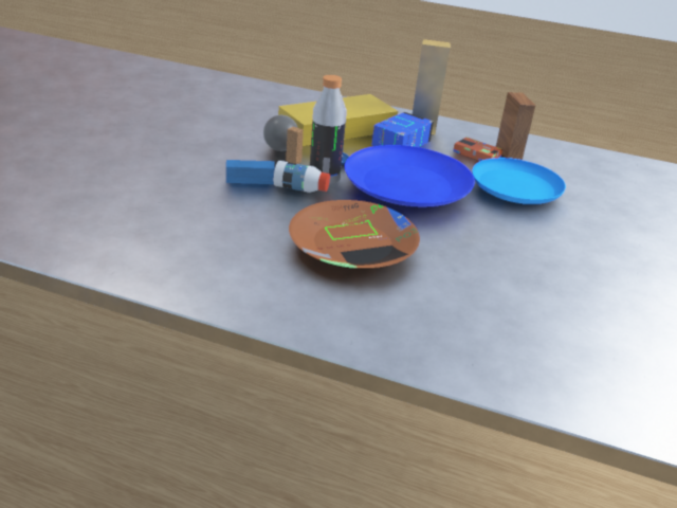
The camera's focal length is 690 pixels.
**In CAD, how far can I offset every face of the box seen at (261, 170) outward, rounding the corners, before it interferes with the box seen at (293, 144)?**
roughly 7 centimeters

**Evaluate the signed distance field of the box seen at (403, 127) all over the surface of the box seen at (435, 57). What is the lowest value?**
roughly 1 centimeter

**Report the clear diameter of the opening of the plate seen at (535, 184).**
roughly 16 centimeters

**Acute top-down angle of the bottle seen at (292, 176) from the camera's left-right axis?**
roughly 14 degrees

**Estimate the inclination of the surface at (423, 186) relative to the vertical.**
roughly 90 degrees

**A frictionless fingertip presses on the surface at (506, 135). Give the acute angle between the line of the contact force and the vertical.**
roughly 90 degrees

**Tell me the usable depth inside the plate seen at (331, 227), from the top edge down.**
roughly 2 centimeters

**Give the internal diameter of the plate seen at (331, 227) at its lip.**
roughly 19 centimeters

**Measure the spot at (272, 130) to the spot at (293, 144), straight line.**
roughly 5 centimeters

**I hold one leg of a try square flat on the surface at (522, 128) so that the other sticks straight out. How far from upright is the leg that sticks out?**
roughly 90 degrees

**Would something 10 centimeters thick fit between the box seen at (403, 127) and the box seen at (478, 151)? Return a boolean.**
false

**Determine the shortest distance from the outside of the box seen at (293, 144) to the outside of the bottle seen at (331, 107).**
roughly 4 centimeters

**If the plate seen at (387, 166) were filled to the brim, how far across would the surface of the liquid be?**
roughly 23 centimeters

